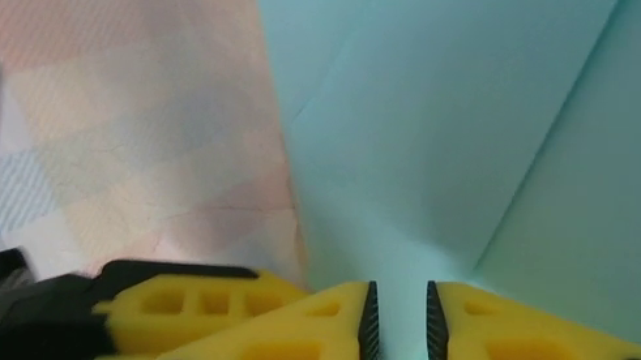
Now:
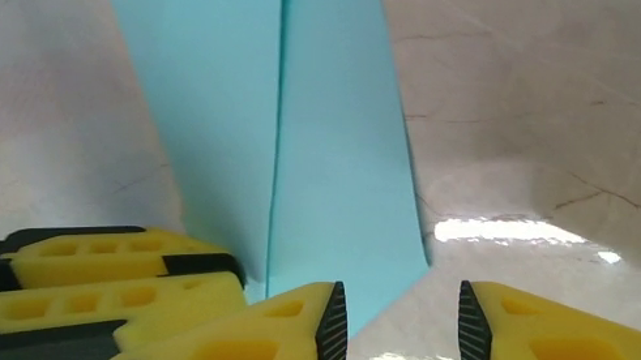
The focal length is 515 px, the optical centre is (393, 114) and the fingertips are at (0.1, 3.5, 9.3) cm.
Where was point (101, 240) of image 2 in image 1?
[210, 287]
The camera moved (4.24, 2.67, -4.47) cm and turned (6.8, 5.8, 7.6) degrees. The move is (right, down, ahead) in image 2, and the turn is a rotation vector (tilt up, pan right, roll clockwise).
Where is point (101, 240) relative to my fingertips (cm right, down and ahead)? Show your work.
In image 1: (210, 287)
Lens distortion: small
Without the rotation = (210, 287) rotated by (-6.8, -5.8, -7.6) degrees = (169, 396)
Parallax in y = 396 - 240 = 156 px
Pixels from centre = 396 - 114 = 282 px
Depth = (focal length × move down - pixels from centre × move ahead) / parallax = (515 × 2.67 - 282 × (-4.47)) / 156 = (1375.05 - (-1260.54)) / 156 = 2635.59 / 156 = 16.9 cm
Right of the camera = (x - centre x) × depth / focal length = (101 - 393) × 16.9 / 515 = -9.6 cm
Down from the camera = (y - centre y) × depth / focal length = (240 - 114) × 16.9 / 515 = 4.1 cm
Offset = (right, down, depth) - fingertips = (-9.6, 4.1, 16.9) - (0.1, 3.5, 9.3) = (-9.7, 0.6, 7.6) cm
Would closing now pinch that exact spot? no
